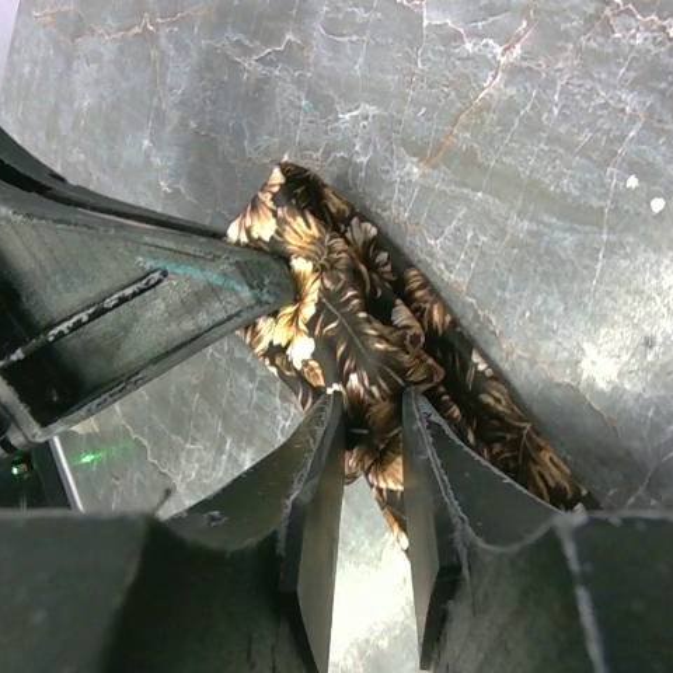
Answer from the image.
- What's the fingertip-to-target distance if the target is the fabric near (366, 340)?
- 1.7 cm
